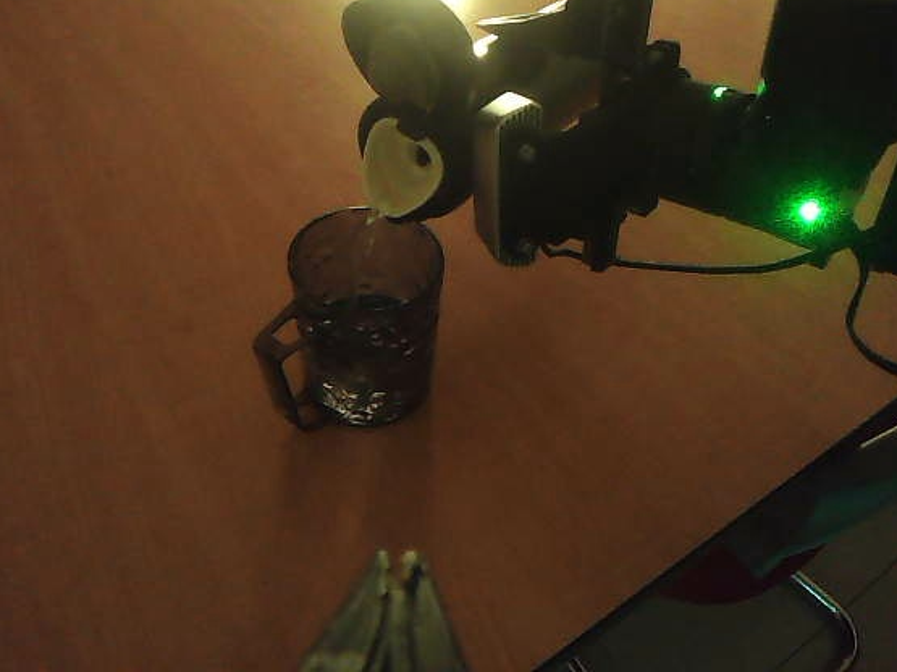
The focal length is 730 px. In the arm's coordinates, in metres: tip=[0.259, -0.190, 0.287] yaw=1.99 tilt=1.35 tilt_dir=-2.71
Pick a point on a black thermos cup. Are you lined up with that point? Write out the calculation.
Black thermos cup: at (412, 100)
Spot straight below the gripper: below the picture
Error right in the picture ≈ -0.019 m
Error up in the picture ≈ 0.237 m
Picture right, in the arm's axes = (cos(yaw), sin(yaw)) = (cos(1.99), sin(1.99)) = (-0.407, 0.913)
Picture up, in the arm's axes = (-sin(yaw), cos(yaw)) = (-0.913, -0.407)
Move = error right * picture right + error up * picture up = -0.019 * (-0.407, 0.913) + 0.237 * (-0.913, -0.407) = (-0.209, -0.114) m
Target = tip + move = (0.259, -0.190) + (-0.209, -0.114) = (0.050, -0.304) m
Distance to move = sqrt((-0.209)^2 + (-0.114)^2) = 0.238 m
Lined up (within 0.02 m)? 0.238 >= 0.02, so no
